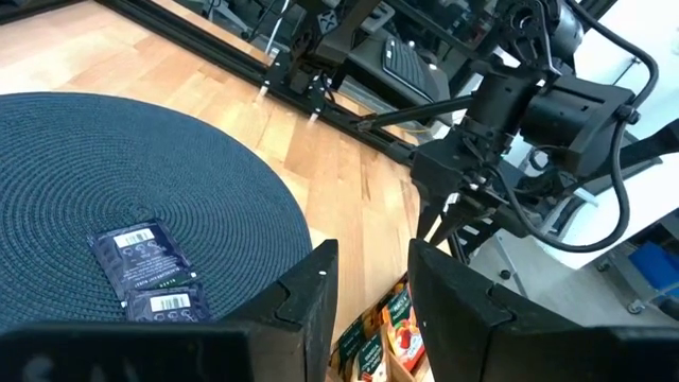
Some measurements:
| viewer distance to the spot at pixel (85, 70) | 45 cm. |
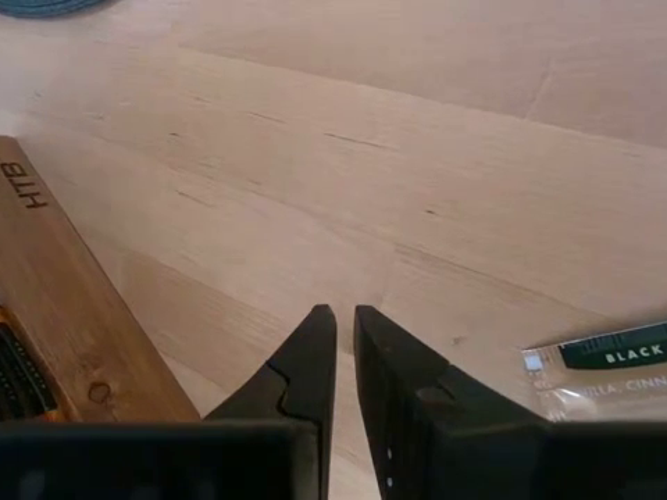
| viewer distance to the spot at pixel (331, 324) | 9 cm. |
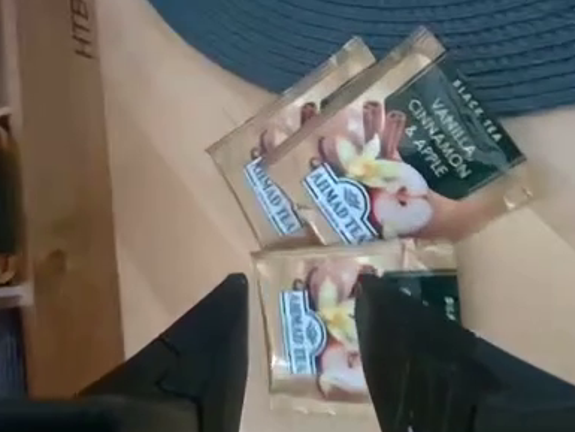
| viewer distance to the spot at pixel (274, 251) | 20 cm. |
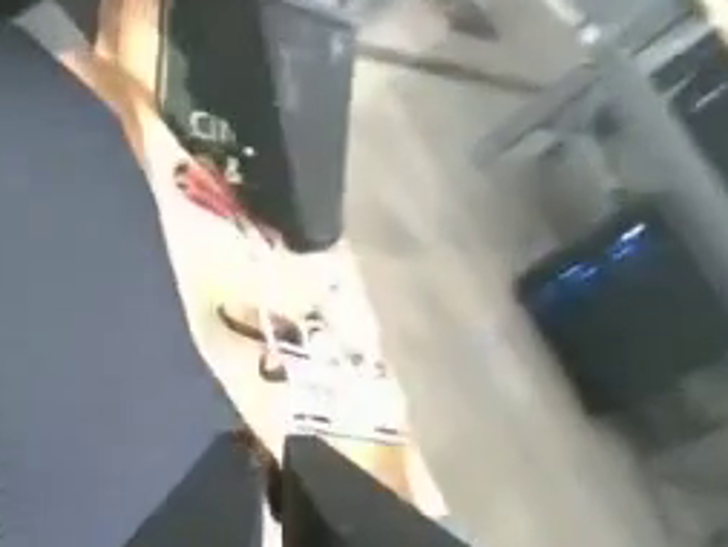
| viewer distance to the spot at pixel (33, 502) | 35 cm. |
